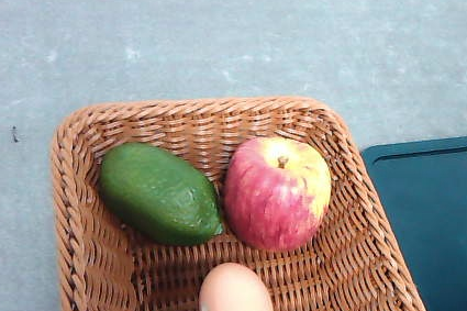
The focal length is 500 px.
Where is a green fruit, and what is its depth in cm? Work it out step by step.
Pixel: (157, 193)
Endpoints: (103, 160), (221, 231)
Size in the image = sqrt((221 - 103)**2 + (231 - 160)**2) = 138 px
Actual size ~ 8.5 cm
Distance from the camera = focal length * actual size / size in the image = 500 * 8.5 / 138 = 30.8 cm
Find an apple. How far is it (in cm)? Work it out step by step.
Pixel: (277, 180)
Endpoints: (276, 137), (276, 250)
Size in the image = 250 - 137 = 113 px
Actual size ~ 7.4 cm
Distance from the camera = focal length * actual size / size in the image = 500 * 7.4 / 113 = 32.7 cm
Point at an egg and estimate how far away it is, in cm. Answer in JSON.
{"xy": [233, 298], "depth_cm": 29.1}
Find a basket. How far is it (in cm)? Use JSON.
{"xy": [129, 289], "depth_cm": 31.4}
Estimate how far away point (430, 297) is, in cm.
37.4
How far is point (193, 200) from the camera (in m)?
0.312
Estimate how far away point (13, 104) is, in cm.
39.0
